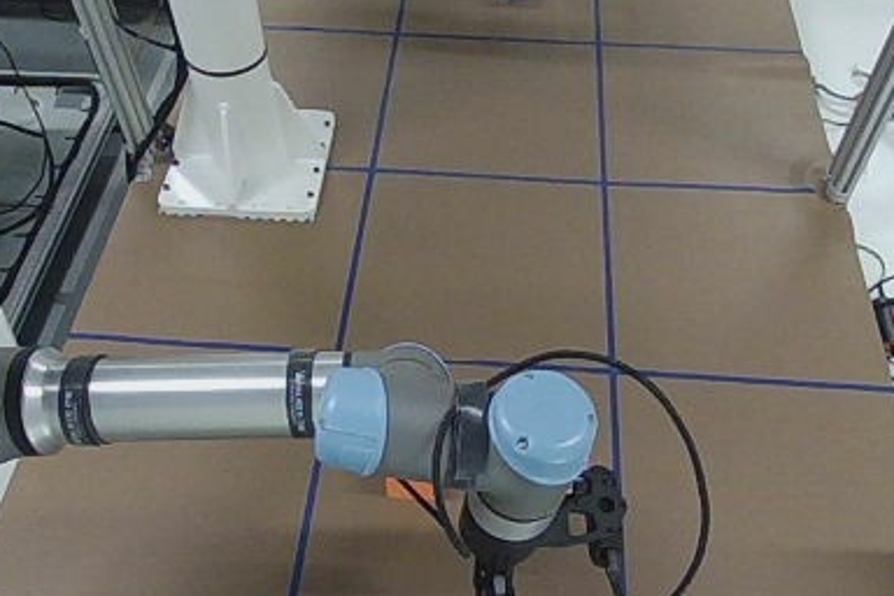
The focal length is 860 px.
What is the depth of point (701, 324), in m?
1.288
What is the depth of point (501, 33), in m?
1.714
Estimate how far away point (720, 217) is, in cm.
141.7
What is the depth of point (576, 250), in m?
1.371
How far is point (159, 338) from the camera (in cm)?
126.6
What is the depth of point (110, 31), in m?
1.277
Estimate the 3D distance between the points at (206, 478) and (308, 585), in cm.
20.7
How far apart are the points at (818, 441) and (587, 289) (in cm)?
39.7
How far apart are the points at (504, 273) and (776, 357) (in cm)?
42.4
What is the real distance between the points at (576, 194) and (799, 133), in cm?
44.5
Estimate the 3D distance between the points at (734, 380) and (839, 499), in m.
0.215
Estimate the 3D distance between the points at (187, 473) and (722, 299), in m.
0.822
